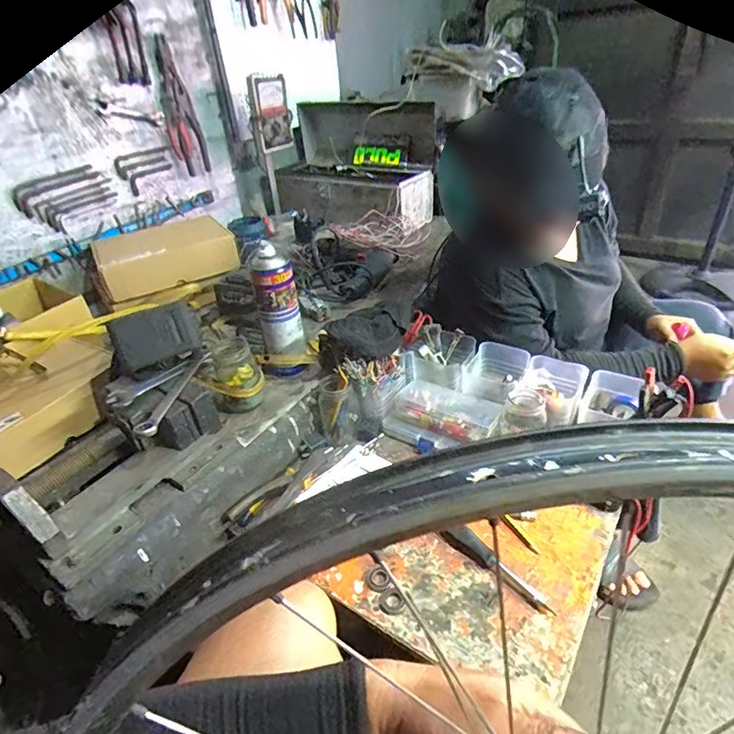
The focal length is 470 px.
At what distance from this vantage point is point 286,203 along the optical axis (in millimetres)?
1405

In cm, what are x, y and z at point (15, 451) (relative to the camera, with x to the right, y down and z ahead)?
(-49.6, 11.9, 66.5)

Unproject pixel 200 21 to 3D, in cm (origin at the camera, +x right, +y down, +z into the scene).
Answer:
(-41.1, -85.2, 116.5)

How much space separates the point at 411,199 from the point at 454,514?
3.987 ft

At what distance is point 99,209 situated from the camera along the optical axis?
107.2 cm

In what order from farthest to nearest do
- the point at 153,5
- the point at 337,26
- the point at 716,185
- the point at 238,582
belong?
the point at 716,185, the point at 337,26, the point at 153,5, the point at 238,582

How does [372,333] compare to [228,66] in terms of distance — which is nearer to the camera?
[372,333]

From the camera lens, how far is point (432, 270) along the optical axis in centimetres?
104.2

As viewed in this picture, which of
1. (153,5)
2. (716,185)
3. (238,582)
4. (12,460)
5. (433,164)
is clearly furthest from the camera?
(716,185)

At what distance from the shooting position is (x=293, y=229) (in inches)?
53.49

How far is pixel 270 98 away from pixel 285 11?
11.13 inches

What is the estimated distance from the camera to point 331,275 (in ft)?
3.54

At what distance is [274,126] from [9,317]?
0.78m

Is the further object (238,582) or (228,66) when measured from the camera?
(228,66)

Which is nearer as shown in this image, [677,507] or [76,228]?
[76,228]

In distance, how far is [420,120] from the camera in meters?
1.37

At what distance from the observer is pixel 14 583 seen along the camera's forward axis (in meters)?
0.79

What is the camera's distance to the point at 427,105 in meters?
1.33

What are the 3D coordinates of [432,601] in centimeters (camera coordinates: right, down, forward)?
(7.5, 27.0, 54.2)

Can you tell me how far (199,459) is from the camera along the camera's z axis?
0.63m

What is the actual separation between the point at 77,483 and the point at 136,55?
921 mm

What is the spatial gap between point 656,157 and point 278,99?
1.81 meters

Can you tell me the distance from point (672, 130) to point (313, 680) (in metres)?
2.51
